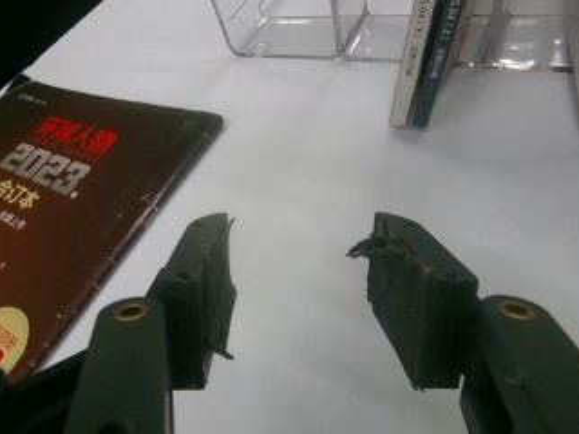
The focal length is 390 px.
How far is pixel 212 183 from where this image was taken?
0.200 m

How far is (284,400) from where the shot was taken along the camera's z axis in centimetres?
13.3

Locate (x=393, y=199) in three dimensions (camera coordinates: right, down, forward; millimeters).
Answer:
(44, -7, 171)

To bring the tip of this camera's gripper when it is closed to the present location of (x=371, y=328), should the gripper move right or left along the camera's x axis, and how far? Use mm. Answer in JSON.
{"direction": "right", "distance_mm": 27}

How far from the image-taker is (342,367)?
0.136 m

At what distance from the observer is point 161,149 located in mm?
222

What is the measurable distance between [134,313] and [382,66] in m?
0.205

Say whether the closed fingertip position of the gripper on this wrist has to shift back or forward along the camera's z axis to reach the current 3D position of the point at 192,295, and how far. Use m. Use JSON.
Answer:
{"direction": "back", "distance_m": 0.042}

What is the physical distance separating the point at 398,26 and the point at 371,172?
0.115 m

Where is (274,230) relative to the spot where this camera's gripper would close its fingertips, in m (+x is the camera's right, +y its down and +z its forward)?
(-0.009, -0.001, 0.062)

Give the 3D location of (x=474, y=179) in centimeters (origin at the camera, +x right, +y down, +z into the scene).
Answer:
(7.7, -1.5, 16.9)

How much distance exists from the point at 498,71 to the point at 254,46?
14.9cm

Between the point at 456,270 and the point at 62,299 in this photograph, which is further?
the point at 62,299

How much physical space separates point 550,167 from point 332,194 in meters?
0.088

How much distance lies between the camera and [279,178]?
192 mm

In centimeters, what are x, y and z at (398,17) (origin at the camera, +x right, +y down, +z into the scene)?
(6.7, -12.4, 24.7)

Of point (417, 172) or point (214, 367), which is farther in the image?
point (417, 172)

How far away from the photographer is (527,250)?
14.7cm

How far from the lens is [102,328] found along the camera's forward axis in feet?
0.203

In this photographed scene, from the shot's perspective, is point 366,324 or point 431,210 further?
point 431,210

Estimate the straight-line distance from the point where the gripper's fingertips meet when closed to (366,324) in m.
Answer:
0.051

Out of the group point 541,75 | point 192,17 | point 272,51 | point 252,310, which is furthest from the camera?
point 192,17

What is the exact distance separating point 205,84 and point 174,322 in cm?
21.5

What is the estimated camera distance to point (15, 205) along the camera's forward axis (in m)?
0.222

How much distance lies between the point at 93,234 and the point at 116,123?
3.43 inches

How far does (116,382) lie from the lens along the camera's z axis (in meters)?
0.051

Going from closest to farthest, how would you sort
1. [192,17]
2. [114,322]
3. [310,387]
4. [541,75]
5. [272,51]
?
[114,322]
[310,387]
[541,75]
[272,51]
[192,17]
